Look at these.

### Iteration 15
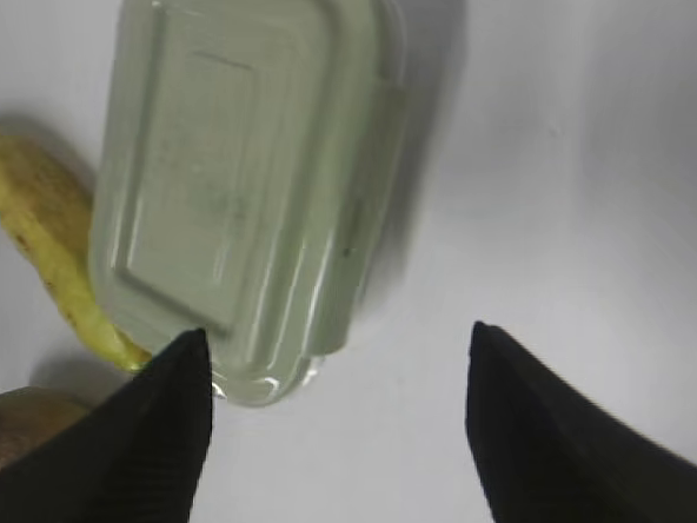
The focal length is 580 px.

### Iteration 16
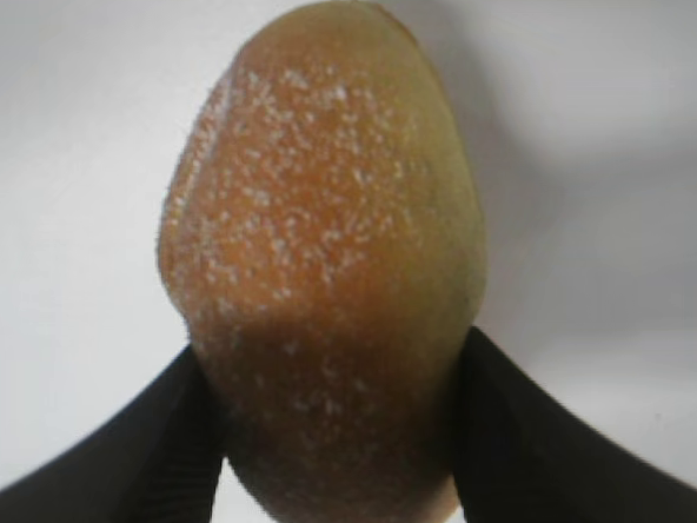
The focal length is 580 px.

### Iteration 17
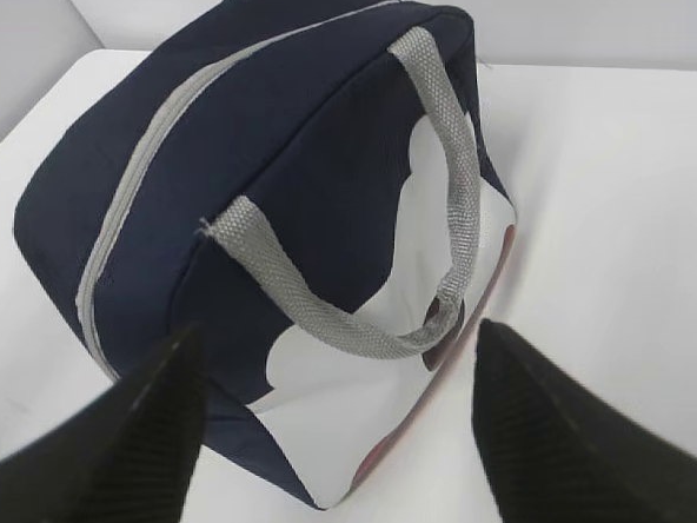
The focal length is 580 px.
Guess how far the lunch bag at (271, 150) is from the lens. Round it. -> 21cm
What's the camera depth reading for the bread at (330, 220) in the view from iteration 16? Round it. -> 9cm
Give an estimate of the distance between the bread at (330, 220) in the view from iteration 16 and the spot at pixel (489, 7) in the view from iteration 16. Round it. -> 8cm
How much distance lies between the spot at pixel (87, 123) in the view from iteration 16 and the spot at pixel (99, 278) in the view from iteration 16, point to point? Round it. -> 5cm
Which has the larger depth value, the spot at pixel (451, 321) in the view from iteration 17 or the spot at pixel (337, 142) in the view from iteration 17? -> the spot at pixel (451, 321) in the view from iteration 17
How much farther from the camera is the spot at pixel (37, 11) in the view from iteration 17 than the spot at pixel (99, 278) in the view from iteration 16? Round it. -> 56cm
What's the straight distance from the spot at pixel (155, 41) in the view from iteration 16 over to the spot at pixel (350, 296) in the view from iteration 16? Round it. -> 10cm
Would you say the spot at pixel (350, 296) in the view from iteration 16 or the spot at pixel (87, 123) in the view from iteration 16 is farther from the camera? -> the spot at pixel (87, 123) in the view from iteration 16
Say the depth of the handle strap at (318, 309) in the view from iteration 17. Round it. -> 24cm
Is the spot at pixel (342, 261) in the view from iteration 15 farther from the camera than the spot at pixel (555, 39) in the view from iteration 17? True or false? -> false
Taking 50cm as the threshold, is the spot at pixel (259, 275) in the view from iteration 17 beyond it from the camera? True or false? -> false
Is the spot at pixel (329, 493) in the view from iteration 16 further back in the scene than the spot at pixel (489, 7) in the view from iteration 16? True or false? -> false
